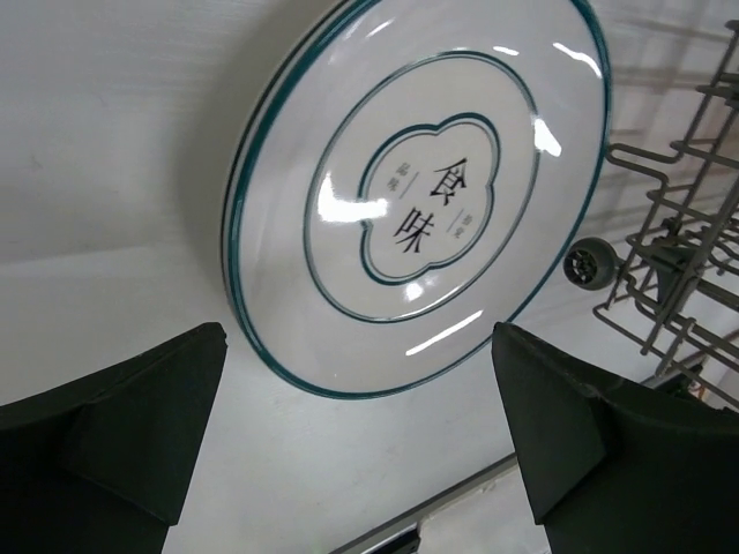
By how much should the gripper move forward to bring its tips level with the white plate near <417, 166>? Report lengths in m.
It's 0.08 m.
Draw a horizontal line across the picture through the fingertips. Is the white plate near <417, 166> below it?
No.
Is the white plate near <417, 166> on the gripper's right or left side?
Hmm, right.
